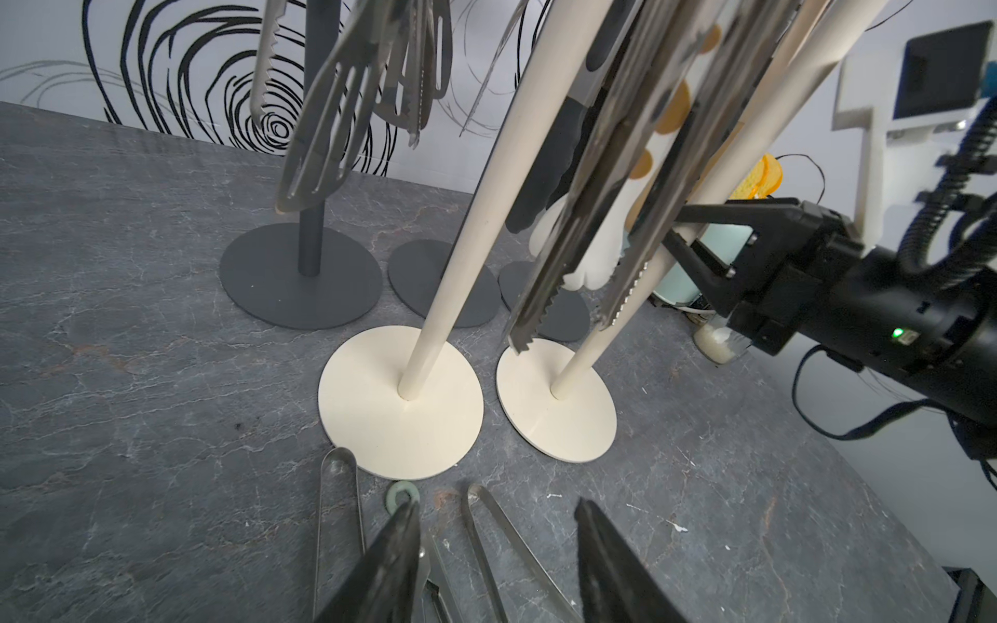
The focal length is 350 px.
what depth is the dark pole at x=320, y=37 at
216 millimetres

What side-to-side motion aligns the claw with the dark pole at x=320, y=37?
left 109 millimetres

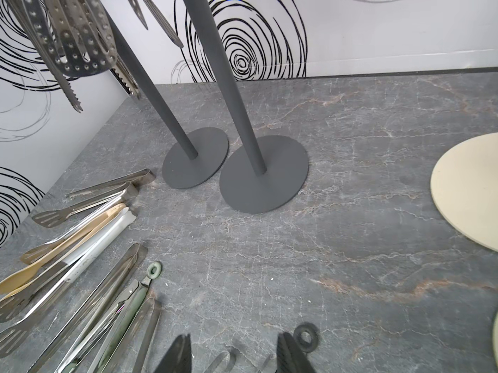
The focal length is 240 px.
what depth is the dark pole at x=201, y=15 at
203 millimetres

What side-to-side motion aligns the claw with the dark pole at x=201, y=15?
left 29 millimetres

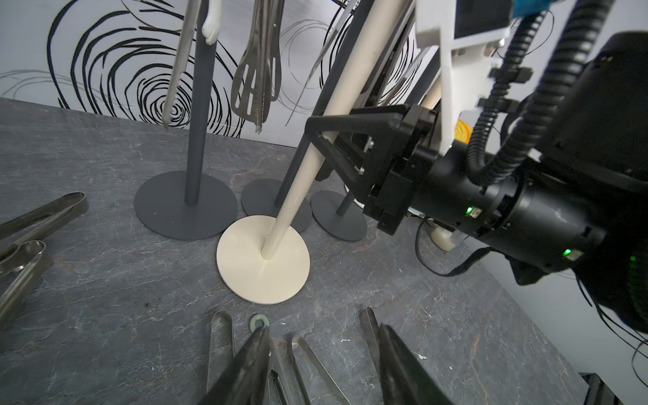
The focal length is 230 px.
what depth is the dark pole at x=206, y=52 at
229 millimetres

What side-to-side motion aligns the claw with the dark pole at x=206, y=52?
left 117 millimetres

